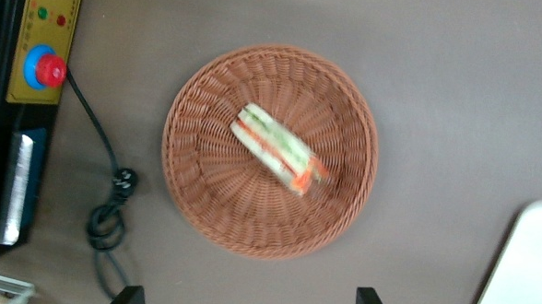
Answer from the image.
- distance, fingertips to the sandwich: 11.3in
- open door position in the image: not in this picture
- L/R of the basket at column 204, row 191 w.r.t. gripper: left
